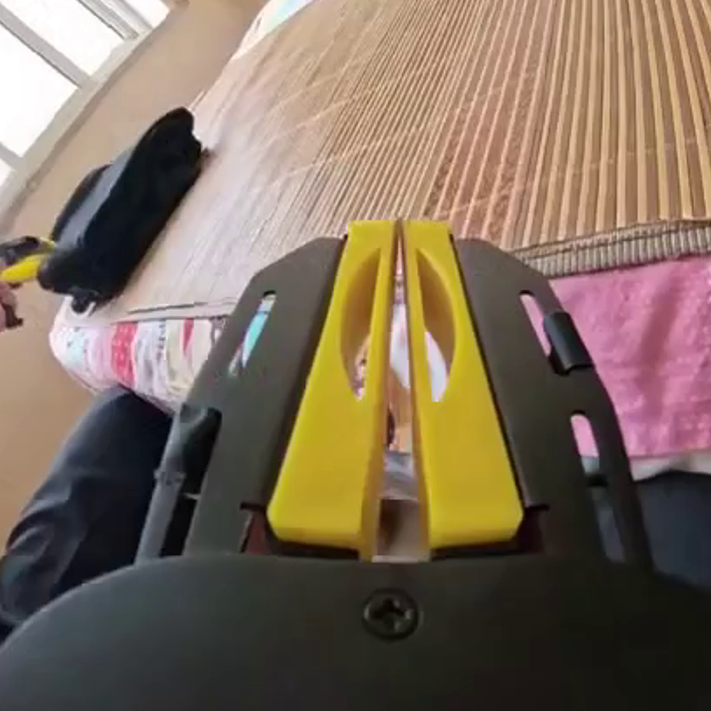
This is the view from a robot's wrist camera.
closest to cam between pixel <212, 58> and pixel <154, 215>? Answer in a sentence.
From the camera's viewpoint, the closer of pixel <212, 58> and pixel <154, 215> is pixel <154, 215>.
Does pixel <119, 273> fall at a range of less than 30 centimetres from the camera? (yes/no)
no
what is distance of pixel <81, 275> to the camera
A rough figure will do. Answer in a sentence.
The distance between the lens and pixel <81, 275> is 73 centimetres.
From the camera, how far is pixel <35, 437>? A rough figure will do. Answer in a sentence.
The camera is separated from pixel <35, 437> by 149 centimetres.
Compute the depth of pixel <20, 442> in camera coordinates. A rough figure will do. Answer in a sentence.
The distance from the camera to pixel <20, 442> is 146 centimetres.
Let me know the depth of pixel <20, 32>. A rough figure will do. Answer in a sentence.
The distance from the camera to pixel <20, 32> is 138 centimetres.
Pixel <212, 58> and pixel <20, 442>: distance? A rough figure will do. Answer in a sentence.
The 3D distance between pixel <212, 58> and pixel <20, 442> comes to 162 centimetres.
